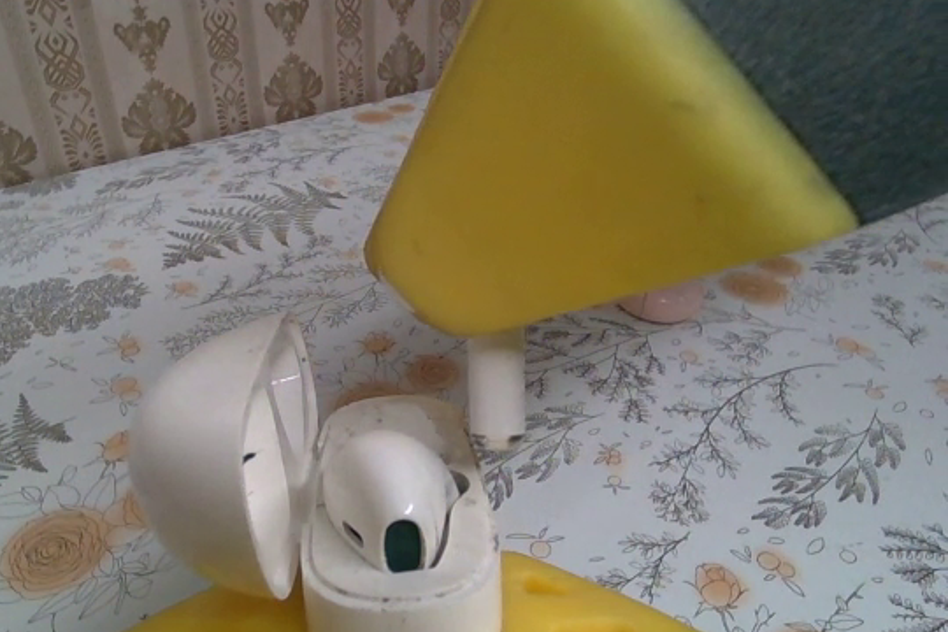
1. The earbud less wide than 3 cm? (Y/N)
Y
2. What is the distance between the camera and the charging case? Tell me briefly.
Somewhere near 6.0 cm.
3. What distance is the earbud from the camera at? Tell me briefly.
About 6.4 cm.
